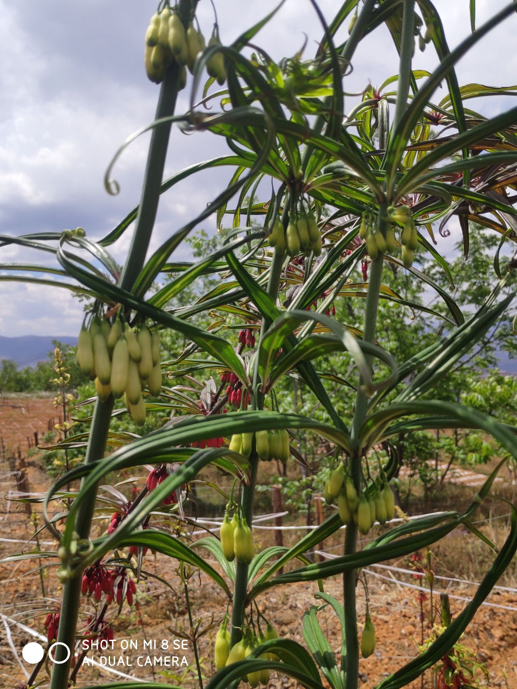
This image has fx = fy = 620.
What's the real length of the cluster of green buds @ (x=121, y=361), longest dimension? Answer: approximately 43 mm
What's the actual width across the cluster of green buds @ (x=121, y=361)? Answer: approximately 30 mm
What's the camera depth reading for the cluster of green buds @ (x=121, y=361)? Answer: approximately 225 mm
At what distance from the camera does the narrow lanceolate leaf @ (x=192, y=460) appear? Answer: approximately 220 mm
